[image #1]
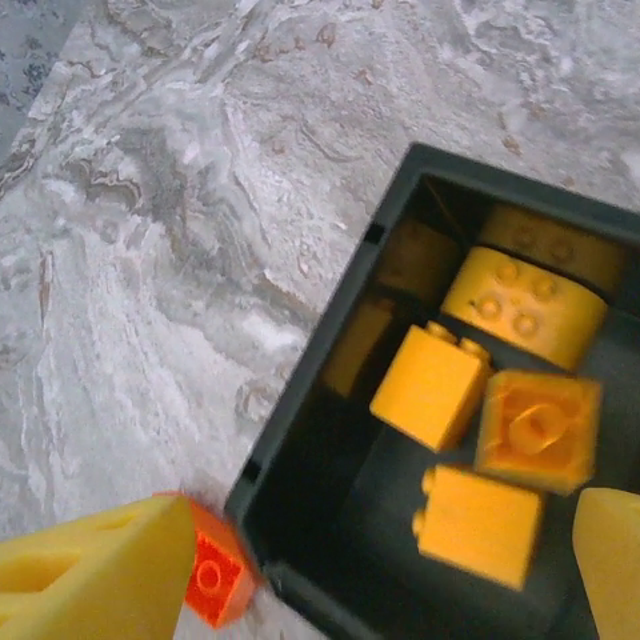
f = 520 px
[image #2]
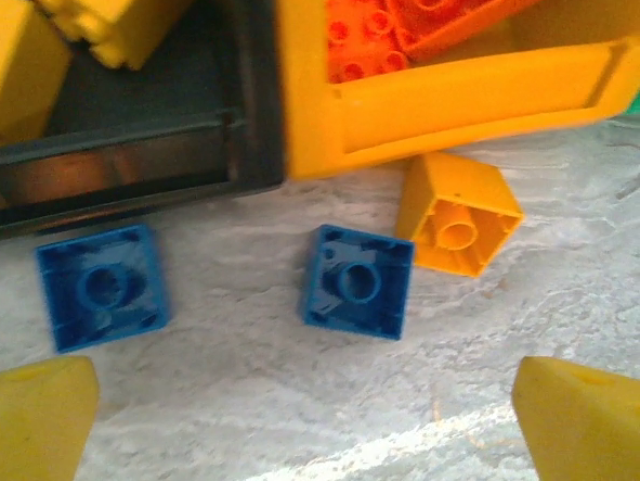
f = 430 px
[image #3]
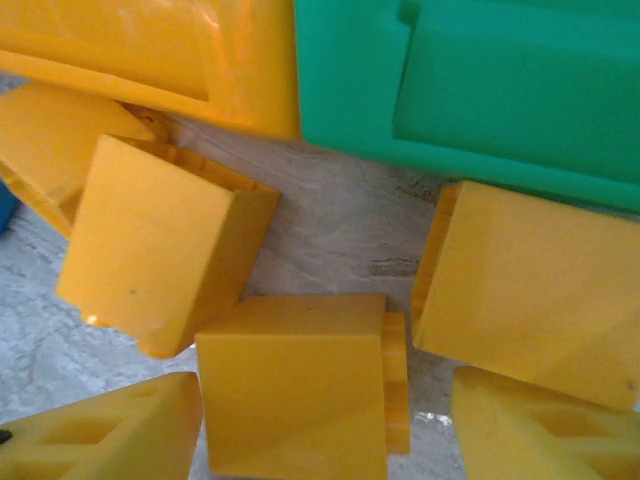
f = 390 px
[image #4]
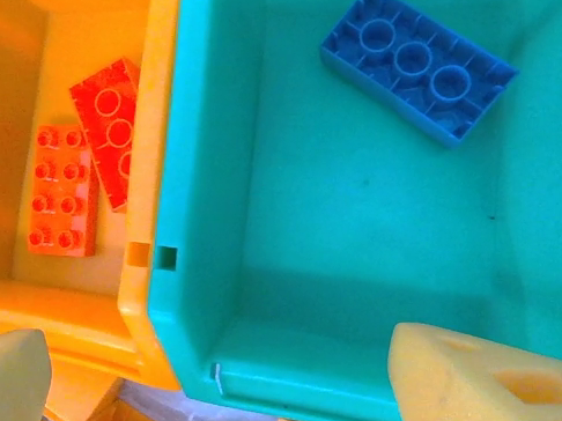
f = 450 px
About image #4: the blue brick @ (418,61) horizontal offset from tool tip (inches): right: 3.0
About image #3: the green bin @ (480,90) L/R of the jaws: right
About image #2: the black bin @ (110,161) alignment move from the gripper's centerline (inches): left: 2.0 / up: 1.5
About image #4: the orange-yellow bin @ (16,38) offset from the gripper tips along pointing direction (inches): 6.4
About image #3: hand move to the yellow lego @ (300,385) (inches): left: 0.2 / up: 0.5 / back: 0.5
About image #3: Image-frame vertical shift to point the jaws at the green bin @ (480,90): up
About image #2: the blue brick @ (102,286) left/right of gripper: left
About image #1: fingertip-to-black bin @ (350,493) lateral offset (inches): left: 0.5
